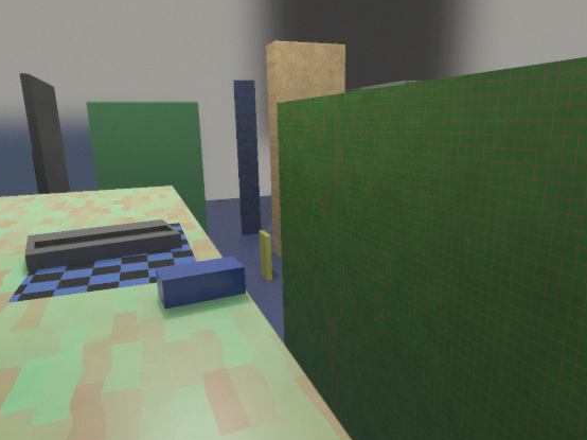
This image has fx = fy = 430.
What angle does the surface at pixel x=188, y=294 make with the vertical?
Around 0 deg
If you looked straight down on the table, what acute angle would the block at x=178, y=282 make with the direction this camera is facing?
Around 65 deg
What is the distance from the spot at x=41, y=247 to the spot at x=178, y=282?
Around 31.4 cm
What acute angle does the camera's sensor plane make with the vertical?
Around 13 deg
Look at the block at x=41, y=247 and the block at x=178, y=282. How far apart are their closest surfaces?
Around 17.5 cm
